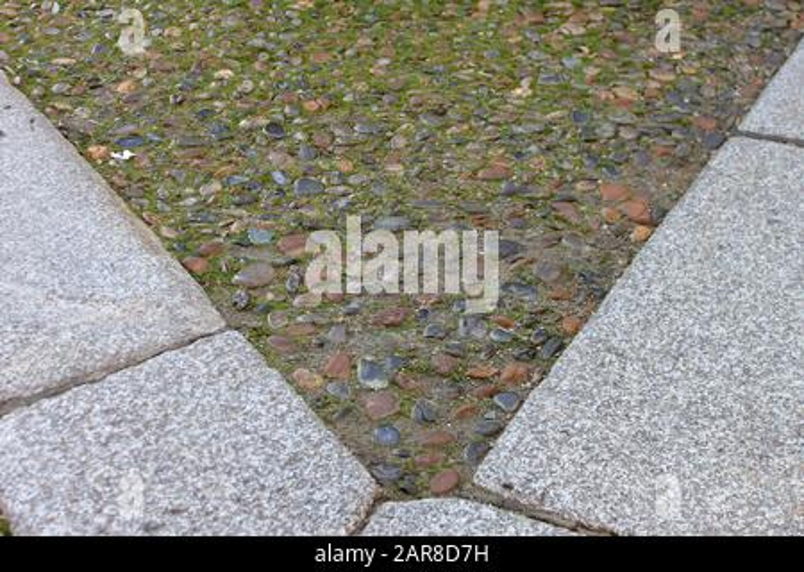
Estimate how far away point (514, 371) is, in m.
2.068
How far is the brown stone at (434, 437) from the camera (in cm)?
192.4
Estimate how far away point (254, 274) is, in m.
2.330
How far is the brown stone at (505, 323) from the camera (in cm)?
219.9
